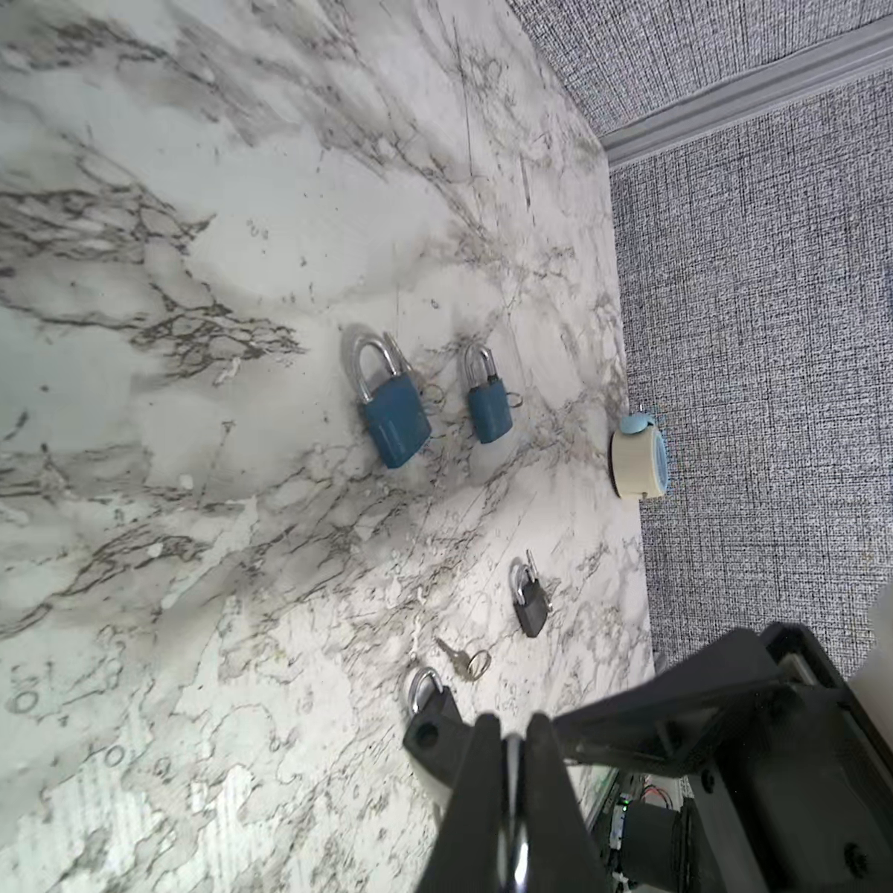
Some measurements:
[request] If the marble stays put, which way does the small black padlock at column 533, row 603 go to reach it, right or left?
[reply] left
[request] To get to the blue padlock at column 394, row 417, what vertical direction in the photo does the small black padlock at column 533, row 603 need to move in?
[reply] up
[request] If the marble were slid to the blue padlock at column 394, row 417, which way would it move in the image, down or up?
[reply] up
